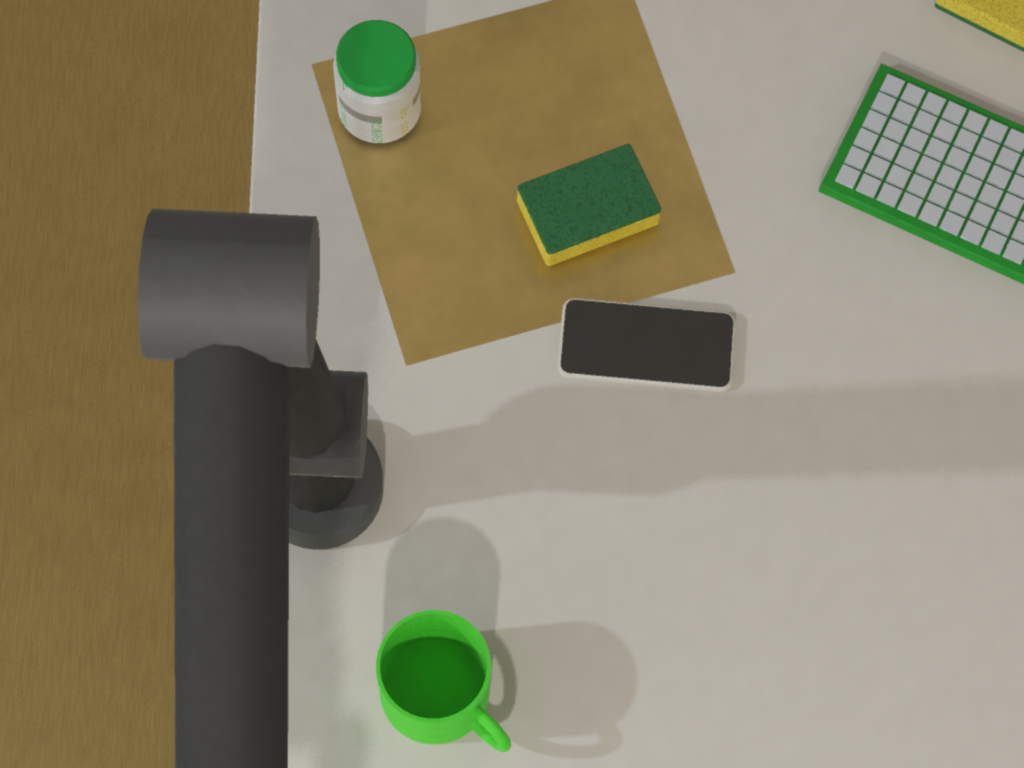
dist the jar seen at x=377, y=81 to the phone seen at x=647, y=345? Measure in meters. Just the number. 0.31
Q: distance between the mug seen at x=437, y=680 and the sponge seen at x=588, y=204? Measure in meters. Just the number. 0.41
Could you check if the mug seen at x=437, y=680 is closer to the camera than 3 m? Yes.
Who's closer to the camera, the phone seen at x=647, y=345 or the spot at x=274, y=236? spot at x=274, y=236
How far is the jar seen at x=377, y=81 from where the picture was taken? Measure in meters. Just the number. 1.90
